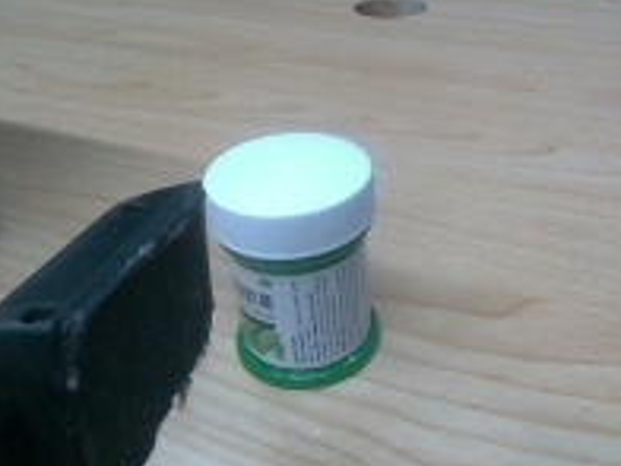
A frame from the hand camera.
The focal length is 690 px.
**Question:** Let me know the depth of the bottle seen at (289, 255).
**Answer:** roughly 158 millimetres

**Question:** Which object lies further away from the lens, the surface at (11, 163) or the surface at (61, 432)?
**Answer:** the surface at (11, 163)

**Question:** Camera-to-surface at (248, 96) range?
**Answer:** roughly 343 millimetres

